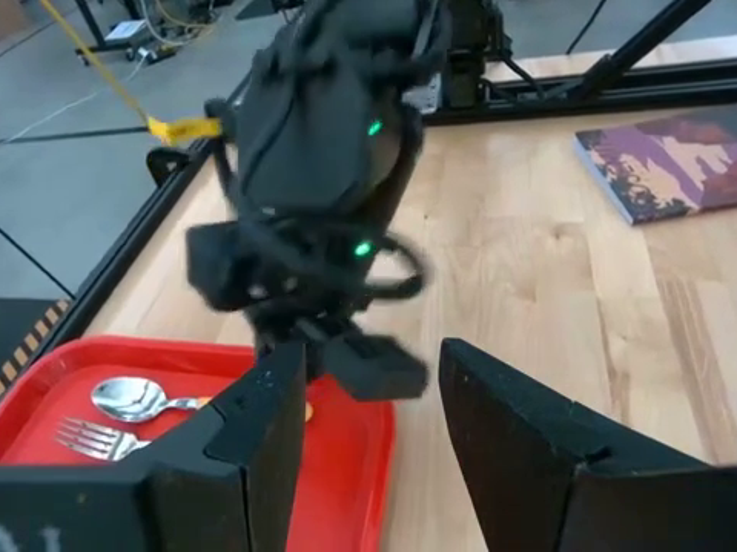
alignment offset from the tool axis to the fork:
Left: 20.0 cm / down: 22.0 cm.
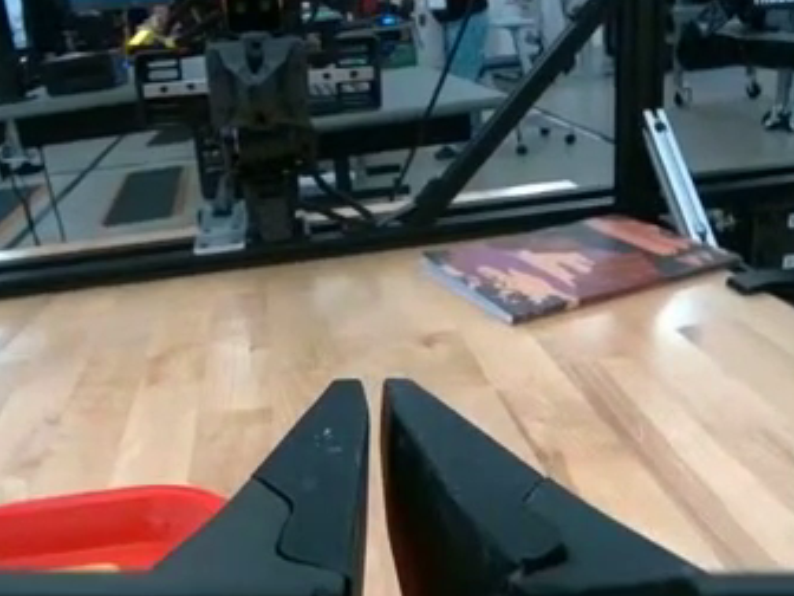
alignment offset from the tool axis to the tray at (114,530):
Left: 10.5 cm / down: 18.9 cm.
